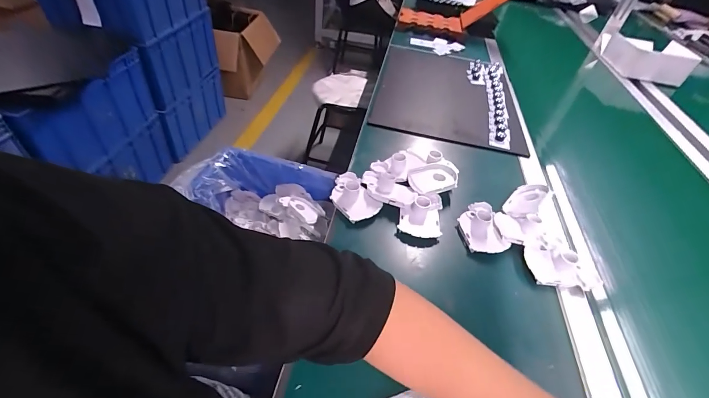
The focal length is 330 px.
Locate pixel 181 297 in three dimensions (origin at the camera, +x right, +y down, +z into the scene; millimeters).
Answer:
(-97, 55, 186)

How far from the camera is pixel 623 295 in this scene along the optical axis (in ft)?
5.018

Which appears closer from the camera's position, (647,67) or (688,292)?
(647,67)

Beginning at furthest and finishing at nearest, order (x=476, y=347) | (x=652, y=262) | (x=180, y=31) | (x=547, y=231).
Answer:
1. (x=652, y=262)
2. (x=180, y=31)
3. (x=547, y=231)
4. (x=476, y=347)

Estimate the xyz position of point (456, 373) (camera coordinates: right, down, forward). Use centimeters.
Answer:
(8.2, 14.2, 26.9)

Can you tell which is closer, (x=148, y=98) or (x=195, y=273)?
(x=195, y=273)

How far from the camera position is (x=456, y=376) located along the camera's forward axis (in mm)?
269

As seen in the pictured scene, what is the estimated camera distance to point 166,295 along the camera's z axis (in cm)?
18.0

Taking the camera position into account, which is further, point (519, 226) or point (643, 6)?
point (643, 6)

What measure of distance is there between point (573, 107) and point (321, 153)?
126.9 centimetres

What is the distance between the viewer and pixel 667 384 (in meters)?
1.372

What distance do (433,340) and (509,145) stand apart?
57.9 cm

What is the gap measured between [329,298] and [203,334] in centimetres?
8.6

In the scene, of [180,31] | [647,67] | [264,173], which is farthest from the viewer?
[180,31]

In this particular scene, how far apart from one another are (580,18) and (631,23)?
1.242ft

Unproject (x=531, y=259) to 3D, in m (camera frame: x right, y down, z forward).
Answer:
(0.270, 0.093, 0.506)

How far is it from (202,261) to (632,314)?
6.334 feet

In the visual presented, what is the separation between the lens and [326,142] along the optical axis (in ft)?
6.211

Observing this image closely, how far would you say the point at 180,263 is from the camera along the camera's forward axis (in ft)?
0.600

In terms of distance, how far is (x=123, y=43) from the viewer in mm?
1100

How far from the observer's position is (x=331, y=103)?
1330mm

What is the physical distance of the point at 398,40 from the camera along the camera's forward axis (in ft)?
3.726

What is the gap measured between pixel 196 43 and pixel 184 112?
0.965ft
